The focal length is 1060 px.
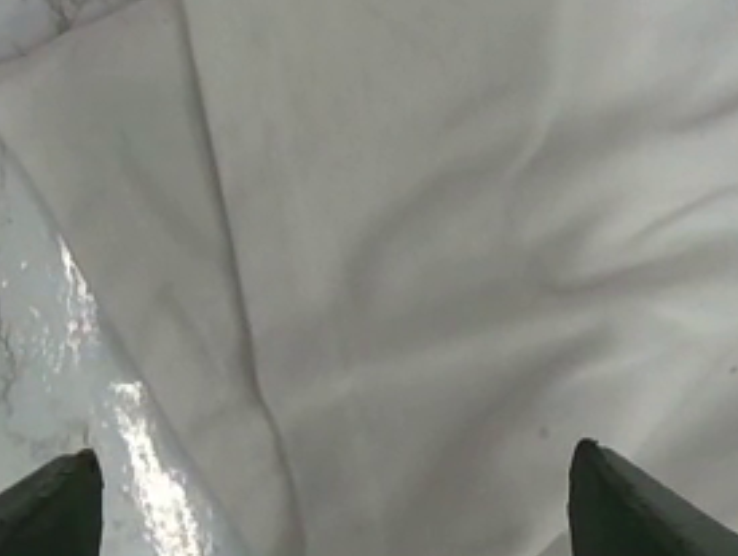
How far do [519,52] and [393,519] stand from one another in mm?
123

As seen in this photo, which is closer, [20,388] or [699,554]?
[699,554]

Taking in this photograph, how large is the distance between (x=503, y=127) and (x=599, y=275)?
4.5cm

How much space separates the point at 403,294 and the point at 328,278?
20 millimetres

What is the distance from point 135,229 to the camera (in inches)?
10.14

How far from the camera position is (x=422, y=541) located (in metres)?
0.256

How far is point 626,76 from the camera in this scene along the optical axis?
270 mm

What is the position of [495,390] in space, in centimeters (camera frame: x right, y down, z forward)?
(3.2, 2.9, 26.7)

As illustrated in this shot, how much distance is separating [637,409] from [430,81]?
0.094 m

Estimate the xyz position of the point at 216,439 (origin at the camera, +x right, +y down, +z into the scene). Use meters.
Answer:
(-0.039, 0.041, 0.267)

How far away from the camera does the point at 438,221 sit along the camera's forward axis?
26.8cm

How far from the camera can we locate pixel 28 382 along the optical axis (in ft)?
0.849

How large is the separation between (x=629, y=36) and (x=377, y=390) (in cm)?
10.9

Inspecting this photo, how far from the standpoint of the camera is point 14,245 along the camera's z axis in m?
0.254

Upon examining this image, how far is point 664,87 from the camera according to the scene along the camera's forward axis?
0.892 feet

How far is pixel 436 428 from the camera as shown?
27.4cm

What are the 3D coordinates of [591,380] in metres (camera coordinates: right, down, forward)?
(0.053, 0.025, 0.253)

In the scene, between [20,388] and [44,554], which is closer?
[44,554]

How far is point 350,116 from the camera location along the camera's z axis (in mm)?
261

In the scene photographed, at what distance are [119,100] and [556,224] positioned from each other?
113mm

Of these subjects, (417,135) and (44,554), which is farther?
(417,135)
